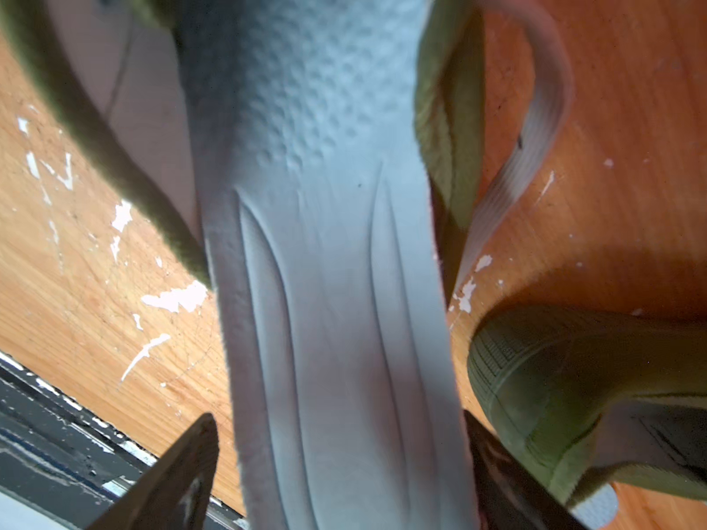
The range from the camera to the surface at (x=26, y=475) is 215 millimeters.
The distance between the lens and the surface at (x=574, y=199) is 147 millimeters.
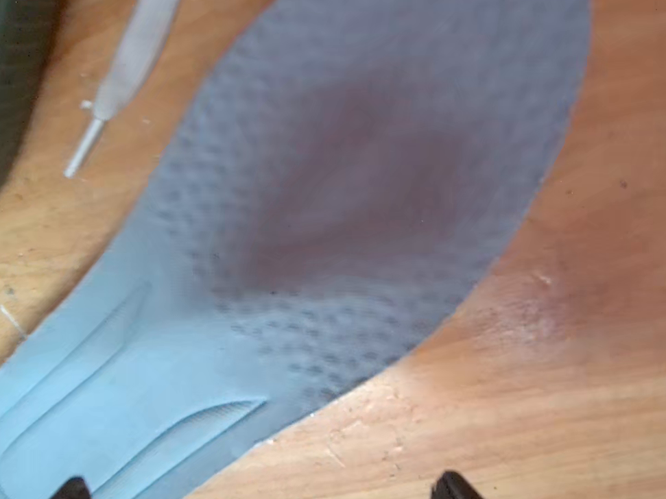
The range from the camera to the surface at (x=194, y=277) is 129 millimeters.
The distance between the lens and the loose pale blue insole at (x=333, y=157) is 121 millimeters.
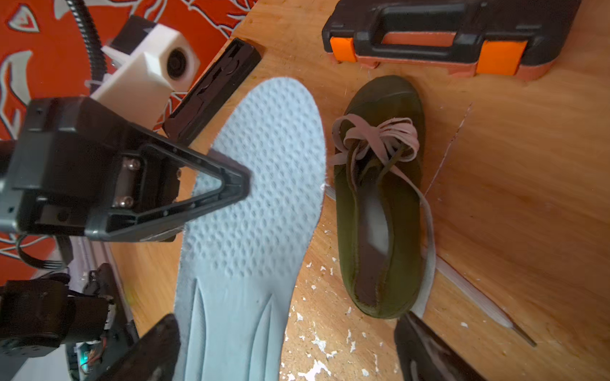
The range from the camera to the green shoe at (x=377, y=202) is 243 millimeters.
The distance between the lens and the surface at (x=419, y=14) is 312 millimeters.
